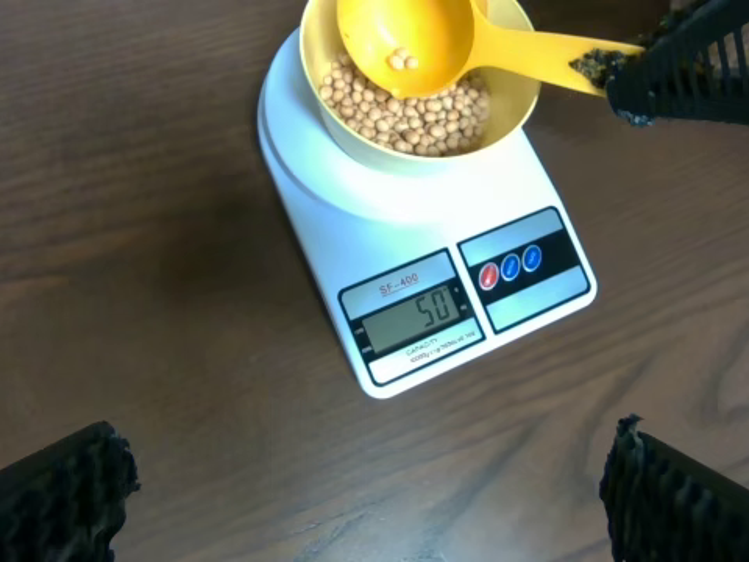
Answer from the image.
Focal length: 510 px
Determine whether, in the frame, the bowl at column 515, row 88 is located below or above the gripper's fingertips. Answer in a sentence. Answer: The bowl at column 515, row 88 appears above the gripper's fingertips in the frame.
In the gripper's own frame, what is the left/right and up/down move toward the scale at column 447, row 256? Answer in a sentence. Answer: It's 41 mm to the right and 39 mm down in the gripper's frame.
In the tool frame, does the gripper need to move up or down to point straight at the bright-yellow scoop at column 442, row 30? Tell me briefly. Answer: You'd move up.
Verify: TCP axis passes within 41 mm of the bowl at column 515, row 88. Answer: Nope
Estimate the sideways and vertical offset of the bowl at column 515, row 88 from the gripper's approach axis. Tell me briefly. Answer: Go 74 mm to the right and 47 mm up.
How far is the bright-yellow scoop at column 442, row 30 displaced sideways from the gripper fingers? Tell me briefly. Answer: It's 32 mm to the right.
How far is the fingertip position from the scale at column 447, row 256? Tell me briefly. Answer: I'd put it at 196 mm.
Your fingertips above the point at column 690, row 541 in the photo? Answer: Yep.
